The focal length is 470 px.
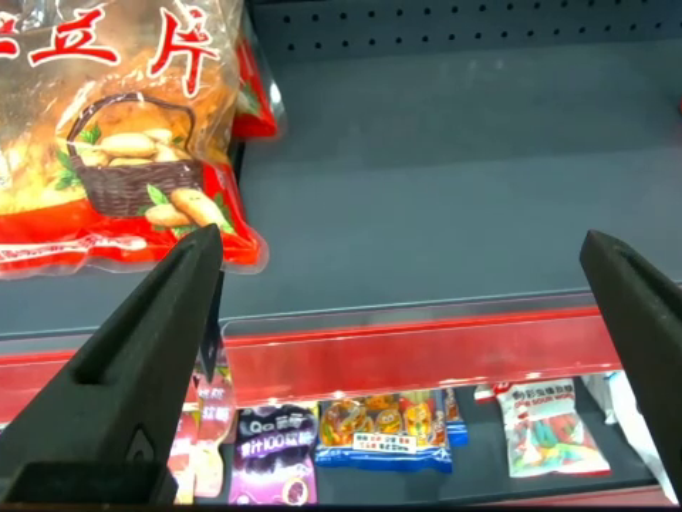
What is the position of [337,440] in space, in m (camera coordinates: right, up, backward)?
(-0.004, -0.215, -0.533)

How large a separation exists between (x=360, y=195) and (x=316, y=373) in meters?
0.116

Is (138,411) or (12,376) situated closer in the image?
(138,411)

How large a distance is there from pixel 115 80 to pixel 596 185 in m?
0.289

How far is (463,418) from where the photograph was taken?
553mm

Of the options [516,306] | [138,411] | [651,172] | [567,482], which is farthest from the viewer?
[567,482]

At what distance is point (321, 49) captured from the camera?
1.370ft

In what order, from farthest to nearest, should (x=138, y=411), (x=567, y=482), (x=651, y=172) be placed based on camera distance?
(x=567, y=482), (x=651, y=172), (x=138, y=411)

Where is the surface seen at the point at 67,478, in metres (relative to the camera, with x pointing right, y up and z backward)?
(-0.037, -0.030, -0.063)

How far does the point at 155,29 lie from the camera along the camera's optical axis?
256 mm

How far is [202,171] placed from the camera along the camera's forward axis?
0.823ft

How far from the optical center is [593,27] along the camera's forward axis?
1.359ft

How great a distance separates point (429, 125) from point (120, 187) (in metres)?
0.214

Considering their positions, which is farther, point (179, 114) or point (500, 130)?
point (500, 130)

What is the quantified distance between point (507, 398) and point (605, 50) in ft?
1.299

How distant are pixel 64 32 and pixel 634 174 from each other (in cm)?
35.0

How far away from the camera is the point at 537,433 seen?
1.709 feet

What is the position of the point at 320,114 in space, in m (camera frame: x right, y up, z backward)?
(-0.016, 0.109, -0.360)

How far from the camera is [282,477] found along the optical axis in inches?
20.93

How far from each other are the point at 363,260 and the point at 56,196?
0.164 meters

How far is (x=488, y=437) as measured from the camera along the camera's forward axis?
53.6cm

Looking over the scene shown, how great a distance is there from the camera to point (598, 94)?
360mm

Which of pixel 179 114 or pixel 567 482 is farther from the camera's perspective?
pixel 567 482
